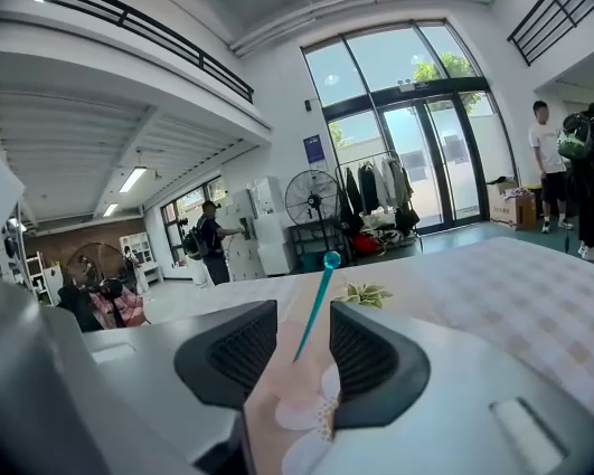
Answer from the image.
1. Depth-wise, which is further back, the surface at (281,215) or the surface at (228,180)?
The surface at (228,180).
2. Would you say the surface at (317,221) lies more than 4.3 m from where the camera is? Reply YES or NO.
NO.
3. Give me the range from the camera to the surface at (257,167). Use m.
2.9 m.
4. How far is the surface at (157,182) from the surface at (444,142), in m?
6.2 m.
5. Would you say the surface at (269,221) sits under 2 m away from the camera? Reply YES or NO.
NO.
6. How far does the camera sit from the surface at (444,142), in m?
2.0 m.
